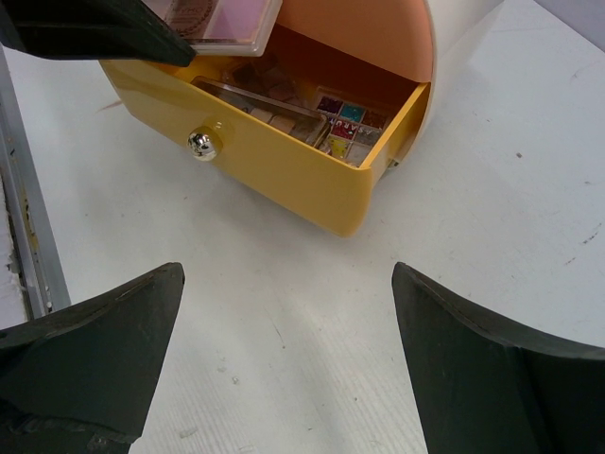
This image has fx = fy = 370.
[INFO] finger-to-yellow drawer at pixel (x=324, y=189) gap (cm): 8.5
[INFO] gripper lateral delta to the round metal knob (cm; positive means right): -5.9
[INFO] distance from fingertips to the multicoloured palette at pixel (x=357, y=125) (cm): 18.3
[INFO] the round metal knob along-axis offset from fingertips (cm): 11.3
